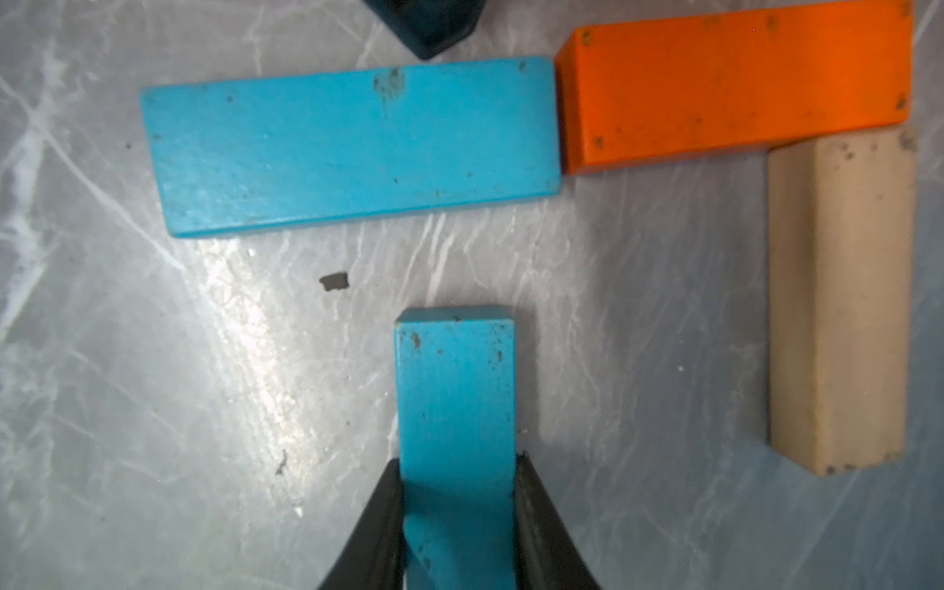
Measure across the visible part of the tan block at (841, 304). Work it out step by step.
Physical size: about 8.7 cm
Endpoints: (841, 133), (841, 471)
Size in the image = 471 - 133 = 338 px
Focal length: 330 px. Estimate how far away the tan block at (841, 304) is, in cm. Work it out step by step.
Depth = focal length * physical size / size in the image = 330 * 8.7 / 338 = 8.5 cm
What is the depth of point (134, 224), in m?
0.085
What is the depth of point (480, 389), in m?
0.080
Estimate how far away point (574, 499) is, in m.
0.105
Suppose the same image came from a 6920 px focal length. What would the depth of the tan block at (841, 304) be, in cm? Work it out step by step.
Depth = focal length * physical size / size in the image = 6920 * 8.7 / 338 = 178.1 cm
